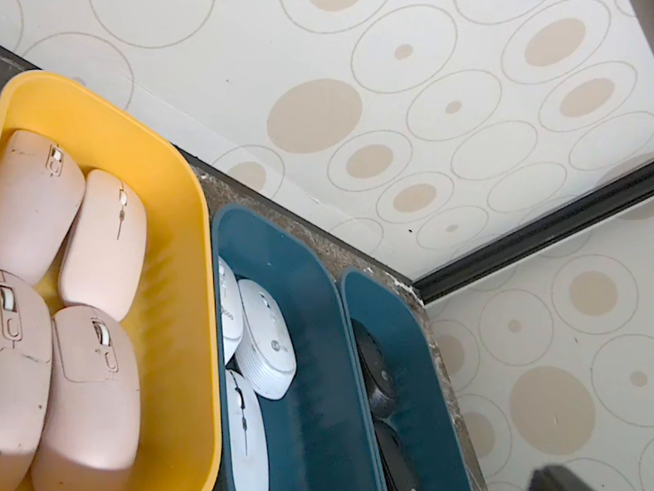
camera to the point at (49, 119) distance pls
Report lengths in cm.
Somewhere near 34.8cm.
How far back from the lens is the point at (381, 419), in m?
0.608m, roughly.
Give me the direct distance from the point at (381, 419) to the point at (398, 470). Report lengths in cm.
roughly 6.1cm
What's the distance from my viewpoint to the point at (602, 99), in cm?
I'd say 68.2cm.
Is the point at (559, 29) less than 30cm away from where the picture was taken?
No.
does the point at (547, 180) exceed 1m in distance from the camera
No.
